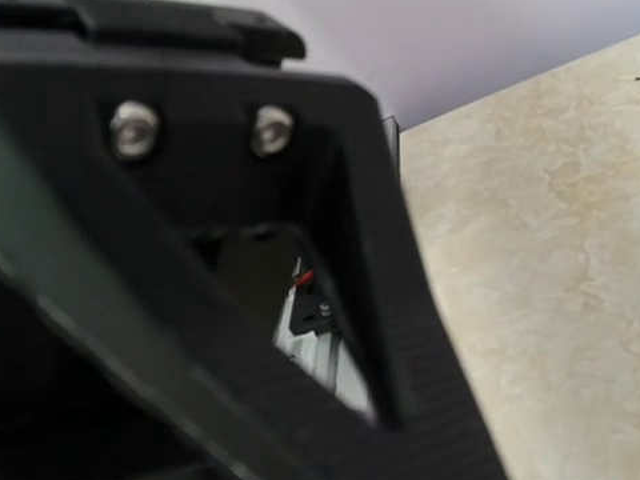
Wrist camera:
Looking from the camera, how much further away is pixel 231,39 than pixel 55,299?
3.6 centimeters.
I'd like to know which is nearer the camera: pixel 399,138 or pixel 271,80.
Pixel 271,80.
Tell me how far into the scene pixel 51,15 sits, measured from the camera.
9.4 centimeters.
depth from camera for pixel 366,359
8.0 centimeters.
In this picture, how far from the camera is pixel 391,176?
9.8 centimeters.
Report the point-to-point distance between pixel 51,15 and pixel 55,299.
4.7 centimeters.
